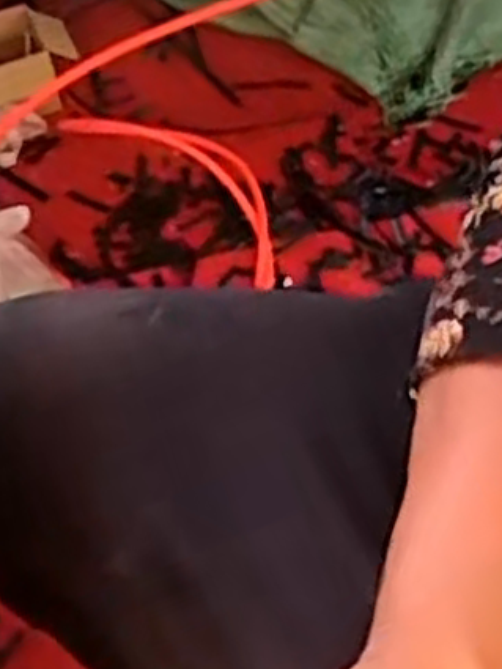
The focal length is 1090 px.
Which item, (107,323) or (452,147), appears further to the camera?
(452,147)

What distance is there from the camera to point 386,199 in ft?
3.585

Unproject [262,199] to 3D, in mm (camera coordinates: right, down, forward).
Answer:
(11, -137, 1105)

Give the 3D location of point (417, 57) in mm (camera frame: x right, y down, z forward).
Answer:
(184, -303, 1170)

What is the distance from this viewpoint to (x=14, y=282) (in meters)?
0.969

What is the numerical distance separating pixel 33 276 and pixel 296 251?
250mm

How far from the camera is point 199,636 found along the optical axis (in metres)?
0.418

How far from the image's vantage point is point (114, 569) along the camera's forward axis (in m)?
0.424

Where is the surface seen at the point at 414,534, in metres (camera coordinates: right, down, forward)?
(0.037, 0.044, 0.256)

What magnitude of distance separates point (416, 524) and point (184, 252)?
2.705 feet

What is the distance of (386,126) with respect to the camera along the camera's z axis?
1.140 m

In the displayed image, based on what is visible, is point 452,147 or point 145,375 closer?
point 145,375

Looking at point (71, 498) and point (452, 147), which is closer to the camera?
point (71, 498)

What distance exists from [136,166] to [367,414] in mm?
739

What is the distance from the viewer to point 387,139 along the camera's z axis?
1.131 meters

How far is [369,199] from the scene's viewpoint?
1.099m

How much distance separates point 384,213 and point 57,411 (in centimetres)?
68.5

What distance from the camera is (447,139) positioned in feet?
3.699

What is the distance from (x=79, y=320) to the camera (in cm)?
47.5

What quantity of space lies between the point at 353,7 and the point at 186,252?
33.2 cm

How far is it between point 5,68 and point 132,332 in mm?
745
